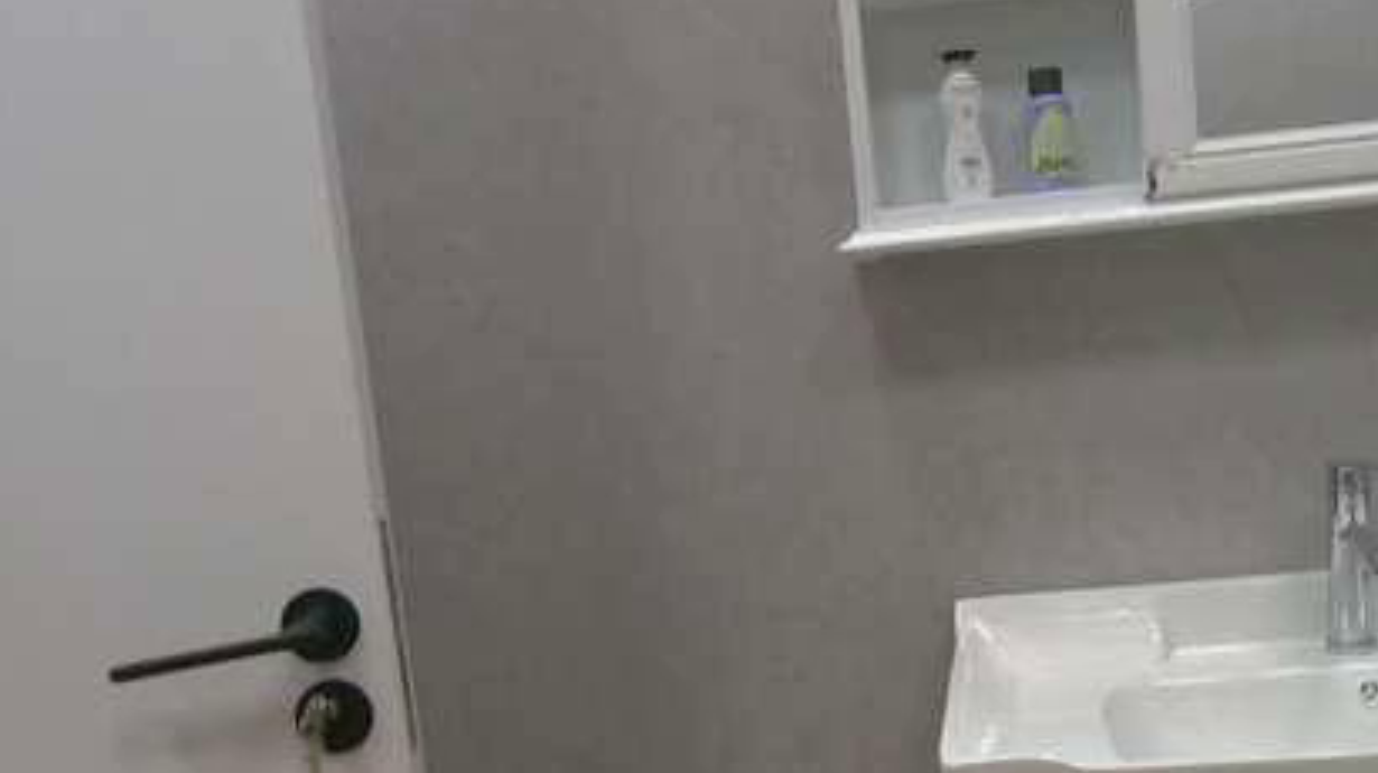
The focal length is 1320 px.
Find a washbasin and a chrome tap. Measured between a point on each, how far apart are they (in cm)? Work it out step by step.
Washbasin: at (1164, 697), depth: about 125.9 cm
Chrome tap: at (1359, 556), depth: about 126.9 cm
Offset across the image: about 23.4 cm
Depth offset = 126.9 - 125.9 = 1.0 cm
Total distance = sqrt(offset across the image^2 + depth offset^2) = sqrt(23.4^2 + 1.0^2) = 23.4 cm
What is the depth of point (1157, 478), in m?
1.361
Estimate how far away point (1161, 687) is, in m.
1.263
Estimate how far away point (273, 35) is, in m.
0.841
